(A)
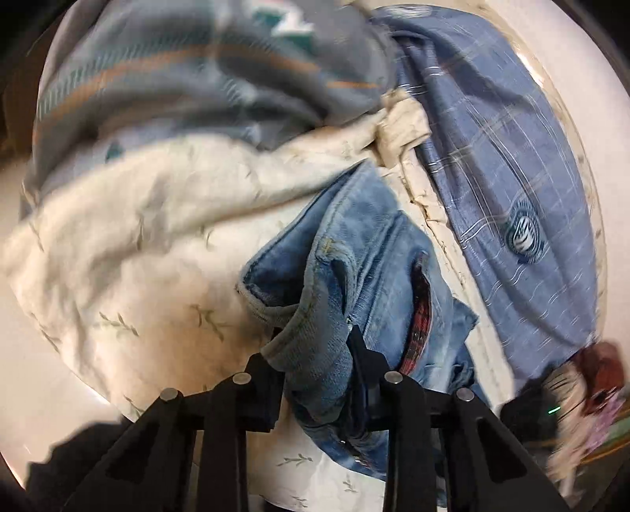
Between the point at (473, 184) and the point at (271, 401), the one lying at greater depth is the point at (473, 184).
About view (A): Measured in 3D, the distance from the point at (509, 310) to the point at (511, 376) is 226 mm.
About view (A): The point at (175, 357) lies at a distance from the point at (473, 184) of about 546 mm.
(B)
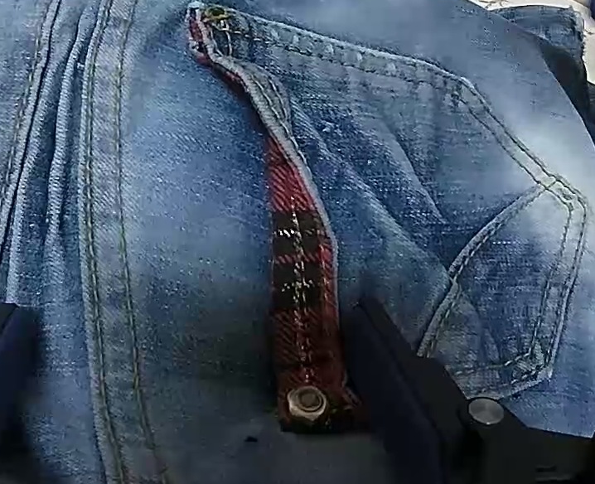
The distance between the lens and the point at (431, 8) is 177 mm.
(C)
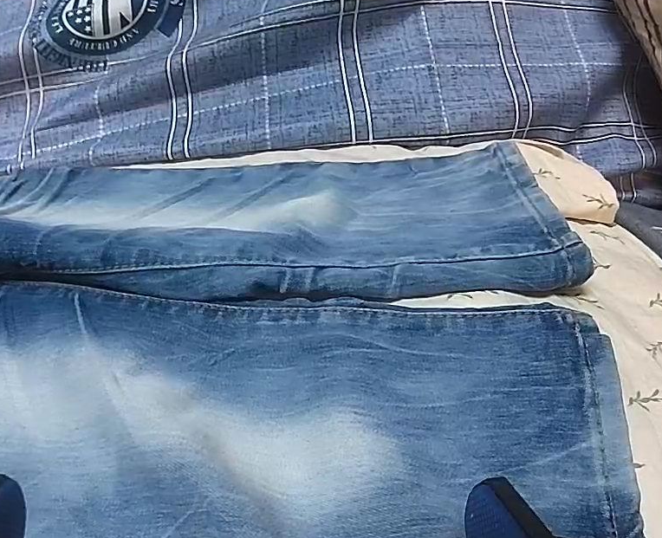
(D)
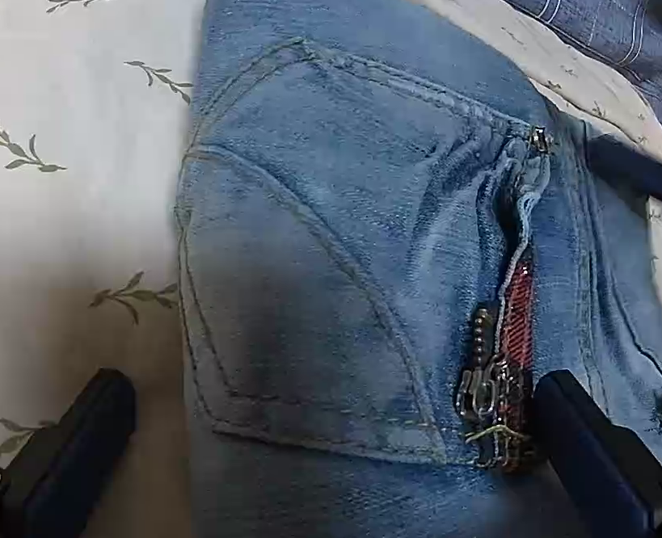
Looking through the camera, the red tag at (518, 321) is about 122 mm away.
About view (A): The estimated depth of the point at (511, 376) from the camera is 480 mm.
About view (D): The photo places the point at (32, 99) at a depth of 132 mm.
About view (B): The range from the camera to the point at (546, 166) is 162 mm.
